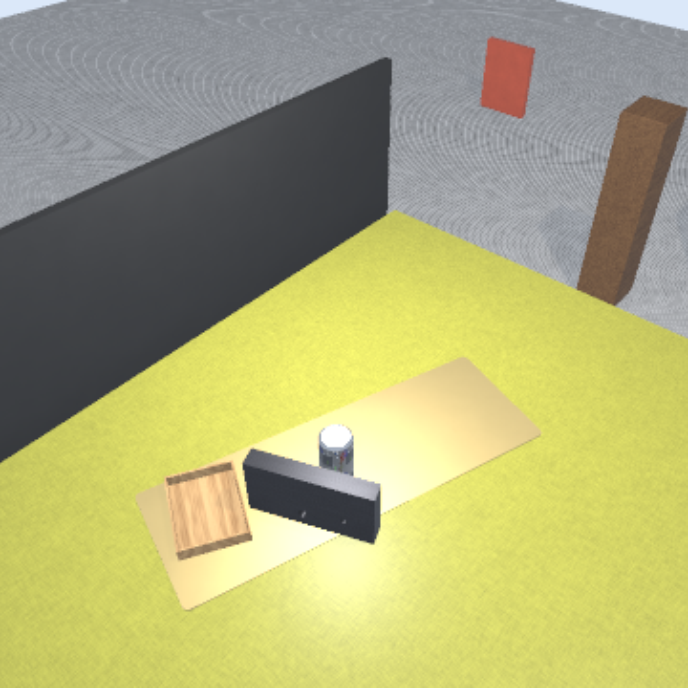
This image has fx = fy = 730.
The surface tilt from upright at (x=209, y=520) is 90°.
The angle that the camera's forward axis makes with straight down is 48°.
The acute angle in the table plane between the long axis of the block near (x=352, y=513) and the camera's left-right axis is 20°.
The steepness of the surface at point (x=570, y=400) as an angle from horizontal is 0°.
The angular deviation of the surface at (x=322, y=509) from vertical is 0°.
